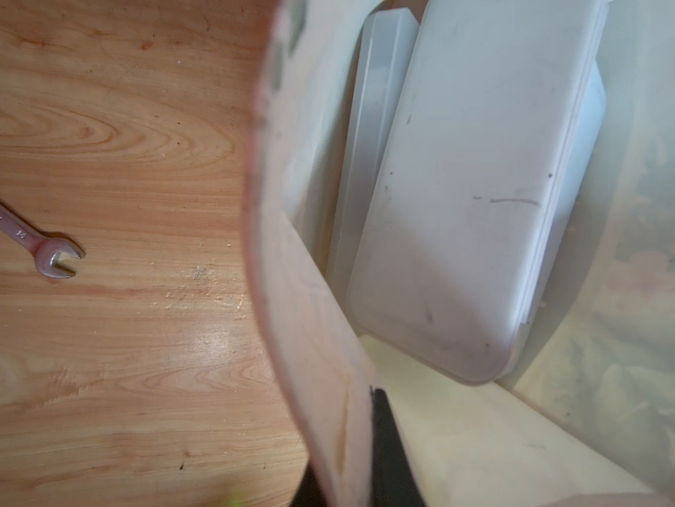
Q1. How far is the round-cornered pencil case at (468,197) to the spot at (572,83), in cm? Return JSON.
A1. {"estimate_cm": 5.5}

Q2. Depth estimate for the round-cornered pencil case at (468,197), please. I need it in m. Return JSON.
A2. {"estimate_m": 0.128}

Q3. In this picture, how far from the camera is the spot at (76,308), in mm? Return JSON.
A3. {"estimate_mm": 251}

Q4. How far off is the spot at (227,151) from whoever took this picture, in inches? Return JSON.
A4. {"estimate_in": 10.0}

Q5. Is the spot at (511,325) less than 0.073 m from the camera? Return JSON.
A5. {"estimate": false}

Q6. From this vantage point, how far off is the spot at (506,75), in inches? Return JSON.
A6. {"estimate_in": 4.7}

